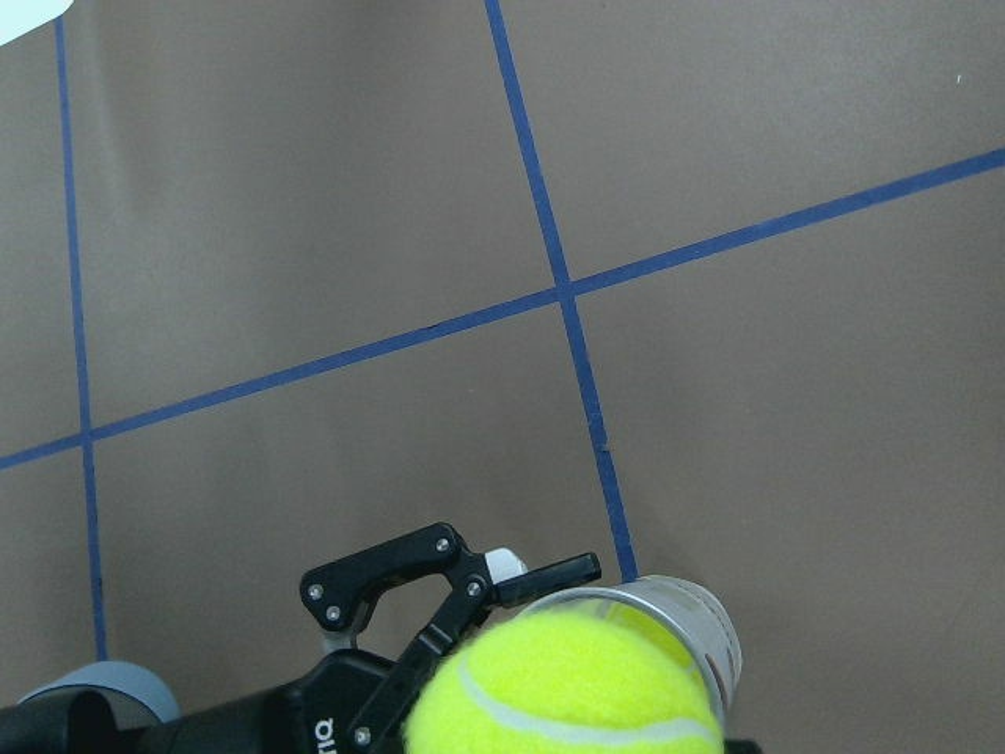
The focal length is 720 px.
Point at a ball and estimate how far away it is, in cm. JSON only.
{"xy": [556, 682], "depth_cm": 12.6}
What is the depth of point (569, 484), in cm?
44.8
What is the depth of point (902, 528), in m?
0.387
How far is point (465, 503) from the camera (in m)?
0.468
